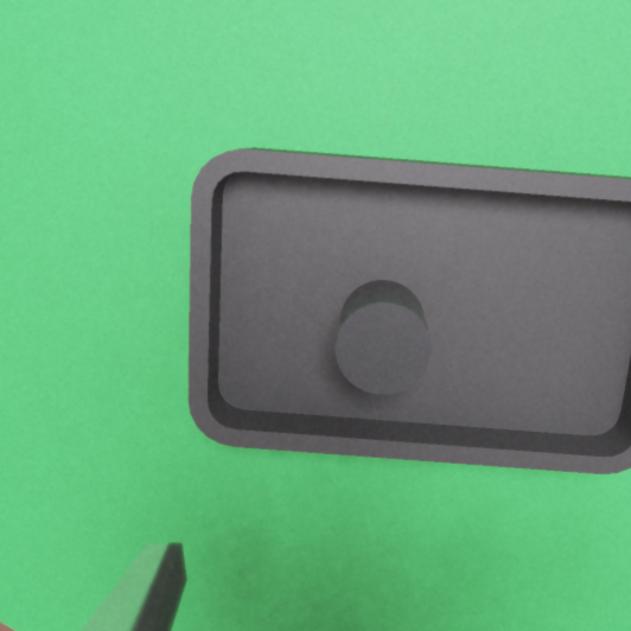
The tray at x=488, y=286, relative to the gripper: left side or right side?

Hmm, right.

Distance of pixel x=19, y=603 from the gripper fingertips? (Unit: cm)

Something like 20.6 cm.

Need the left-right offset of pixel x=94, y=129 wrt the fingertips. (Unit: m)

My estimate is 0.096 m left.

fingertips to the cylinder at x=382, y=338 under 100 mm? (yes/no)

Yes.

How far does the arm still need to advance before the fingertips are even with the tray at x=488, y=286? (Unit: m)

0.117 m from the fingertips.

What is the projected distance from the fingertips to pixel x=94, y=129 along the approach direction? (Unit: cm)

About 12.8 cm.

